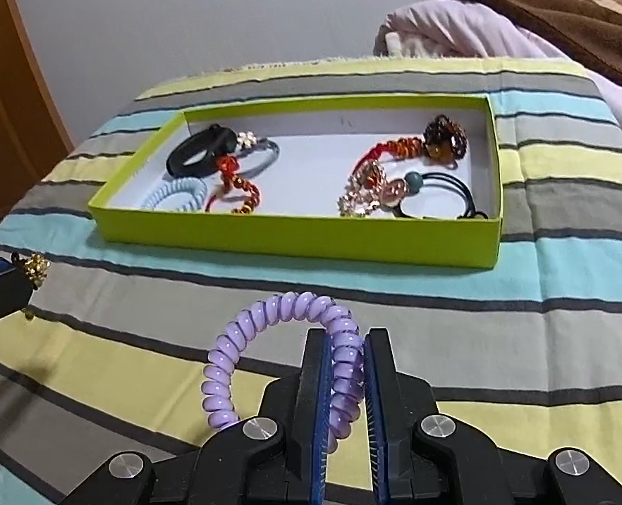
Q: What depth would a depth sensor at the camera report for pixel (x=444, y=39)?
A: Roughly 62.4 cm from the viewpoint.
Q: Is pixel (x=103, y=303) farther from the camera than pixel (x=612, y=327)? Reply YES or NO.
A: YES.
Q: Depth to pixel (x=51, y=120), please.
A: Approximately 95.1 cm.
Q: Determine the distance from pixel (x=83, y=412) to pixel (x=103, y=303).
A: Straight line: 8.2 cm.
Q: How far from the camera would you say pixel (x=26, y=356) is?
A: It's 23.8 cm away.
